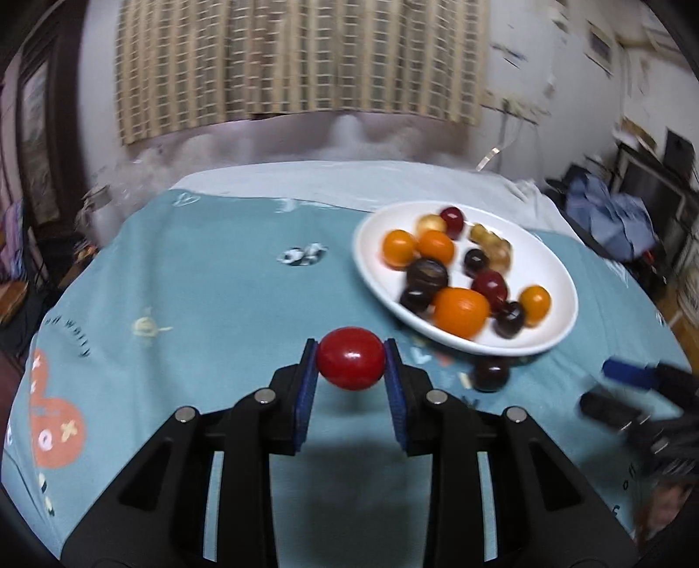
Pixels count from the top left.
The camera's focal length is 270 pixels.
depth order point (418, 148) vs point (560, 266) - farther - Point (418, 148).
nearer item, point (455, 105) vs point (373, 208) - Point (373, 208).
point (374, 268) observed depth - 10.4 in.
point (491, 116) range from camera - 34.4 in.
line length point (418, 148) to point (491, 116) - 14.9 in.
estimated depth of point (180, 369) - 6.9 in.
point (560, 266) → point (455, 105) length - 31.7 in.
